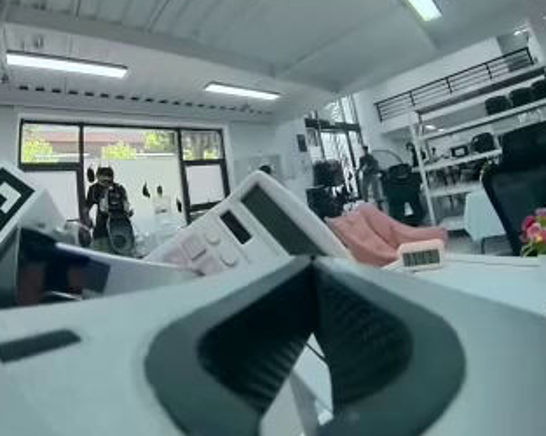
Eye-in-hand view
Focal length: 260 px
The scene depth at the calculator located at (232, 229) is 0.6 feet.
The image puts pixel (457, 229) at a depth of 9.8 feet.
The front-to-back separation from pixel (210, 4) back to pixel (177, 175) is 9.0 feet.
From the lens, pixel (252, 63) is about 9.8 feet away.
